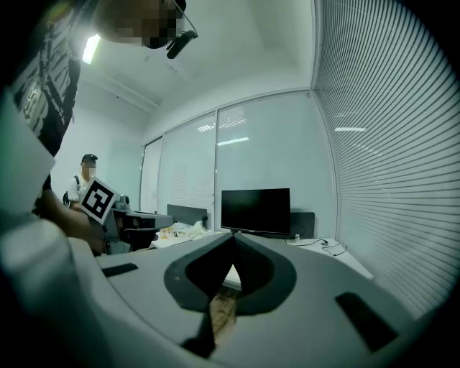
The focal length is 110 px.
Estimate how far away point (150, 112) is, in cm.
252.0
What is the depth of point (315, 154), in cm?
88.0
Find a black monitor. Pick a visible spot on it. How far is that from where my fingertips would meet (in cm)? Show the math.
Where the fingertips would meet: pixel (225, 232), depth ≈ 10.7 cm
Black monitor: pixel (261, 210), depth ≈ 86.3 cm
Forward = object depth - fingertip depth = 86.3 - 10.7 = 75.6 cm
Right of the fingertips ≈ 24.9 cm
Down from the fingertips ≈ 18.8 cm
Distance = √(forward² + right² + down²) = √(75.6² + 24.9² + 18.8²) = 81.8 cm
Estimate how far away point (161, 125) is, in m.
2.081
